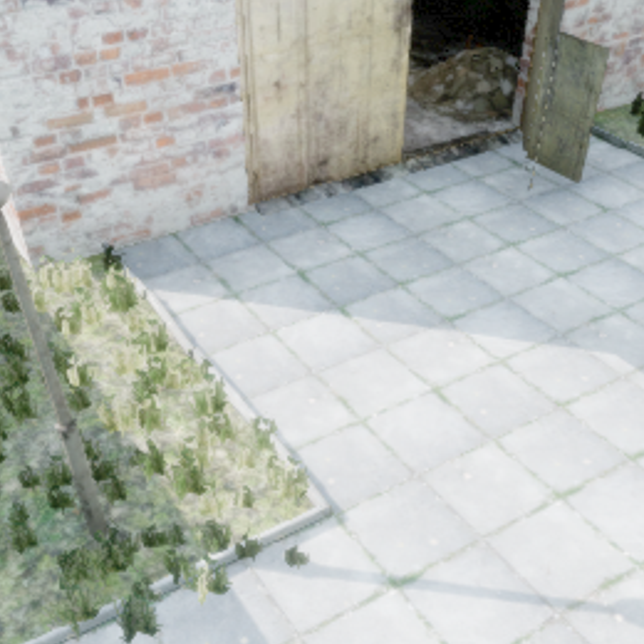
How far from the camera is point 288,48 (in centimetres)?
1178

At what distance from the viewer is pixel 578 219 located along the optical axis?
490 inches

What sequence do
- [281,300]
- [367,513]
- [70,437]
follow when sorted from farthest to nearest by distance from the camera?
1. [281,300]
2. [367,513]
3. [70,437]

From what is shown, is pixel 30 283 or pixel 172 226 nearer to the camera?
pixel 30 283

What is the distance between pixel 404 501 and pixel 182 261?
5.40 m

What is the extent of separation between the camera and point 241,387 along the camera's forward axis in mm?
9090

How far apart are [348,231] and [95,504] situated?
6.38m

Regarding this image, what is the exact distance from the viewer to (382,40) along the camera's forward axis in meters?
12.6

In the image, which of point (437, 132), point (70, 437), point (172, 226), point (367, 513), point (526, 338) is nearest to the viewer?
point (70, 437)

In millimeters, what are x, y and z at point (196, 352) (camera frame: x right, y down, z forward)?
(-1486, 426, 9402)

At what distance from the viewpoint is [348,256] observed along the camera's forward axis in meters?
11.5

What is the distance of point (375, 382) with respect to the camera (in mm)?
9158

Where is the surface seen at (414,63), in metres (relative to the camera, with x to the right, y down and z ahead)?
(2.00, -5.45, 18.15)

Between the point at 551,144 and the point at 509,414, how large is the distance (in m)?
6.27

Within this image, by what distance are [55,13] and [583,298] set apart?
740 centimetres

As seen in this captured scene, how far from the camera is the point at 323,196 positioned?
1306cm

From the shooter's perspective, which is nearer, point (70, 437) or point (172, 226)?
point (70, 437)

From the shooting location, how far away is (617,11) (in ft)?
49.3

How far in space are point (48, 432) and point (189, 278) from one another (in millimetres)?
3325

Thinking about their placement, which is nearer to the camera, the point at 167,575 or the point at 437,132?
the point at 167,575

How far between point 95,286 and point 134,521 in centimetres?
441

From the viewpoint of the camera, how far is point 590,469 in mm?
7982

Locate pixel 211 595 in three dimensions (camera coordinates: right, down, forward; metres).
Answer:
(-0.97, 2.43, 6.69)
